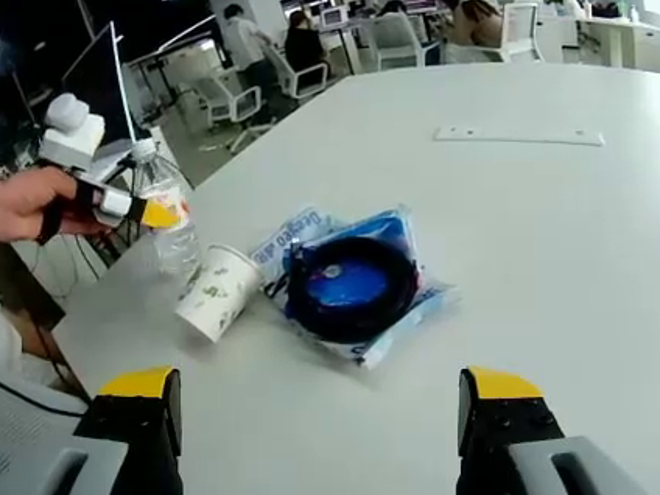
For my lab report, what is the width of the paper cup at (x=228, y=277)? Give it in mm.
about 57mm

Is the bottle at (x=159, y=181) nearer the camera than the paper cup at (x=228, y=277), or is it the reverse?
the paper cup

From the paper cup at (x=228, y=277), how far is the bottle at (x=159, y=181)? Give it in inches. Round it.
about 6in

